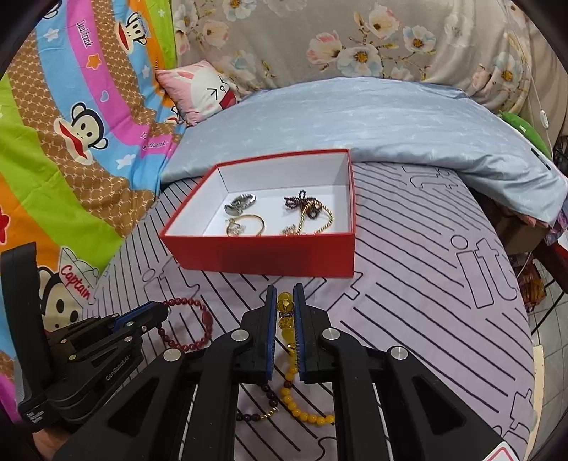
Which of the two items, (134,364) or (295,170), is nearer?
(134,364)

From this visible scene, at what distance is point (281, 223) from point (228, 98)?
0.972 metres

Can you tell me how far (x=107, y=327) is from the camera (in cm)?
13.4

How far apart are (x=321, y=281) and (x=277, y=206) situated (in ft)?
0.504

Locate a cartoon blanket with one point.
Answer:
(71, 124)

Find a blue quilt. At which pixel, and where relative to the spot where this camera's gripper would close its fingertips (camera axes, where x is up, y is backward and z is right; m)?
(373, 124), offset (0.309, -0.314, 0.208)

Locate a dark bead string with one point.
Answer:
(302,204)

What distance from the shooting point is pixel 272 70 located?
0.883 meters

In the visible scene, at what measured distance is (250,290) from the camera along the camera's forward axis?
24.3 cm

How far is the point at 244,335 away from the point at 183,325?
0.631ft

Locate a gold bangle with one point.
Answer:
(248, 225)

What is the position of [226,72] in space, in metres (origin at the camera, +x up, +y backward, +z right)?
(0.900, -0.905, -0.319)

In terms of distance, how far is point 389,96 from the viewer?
0.635 m

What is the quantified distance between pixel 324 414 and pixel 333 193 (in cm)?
29.6

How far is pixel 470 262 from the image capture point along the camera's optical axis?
190mm

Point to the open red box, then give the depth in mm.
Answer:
[262, 254], 220 mm

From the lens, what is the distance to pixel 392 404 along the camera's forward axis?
49 millimetres

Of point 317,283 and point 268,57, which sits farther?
point 268,57

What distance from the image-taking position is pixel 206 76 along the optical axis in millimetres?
792

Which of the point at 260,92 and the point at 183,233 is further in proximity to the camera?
the point at 260,92

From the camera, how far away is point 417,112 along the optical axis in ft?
1.627

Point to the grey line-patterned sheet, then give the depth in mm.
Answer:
(426, 301), 181 mm

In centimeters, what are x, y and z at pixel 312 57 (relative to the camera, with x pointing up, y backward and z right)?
(88.3, -79.9, 13.5)
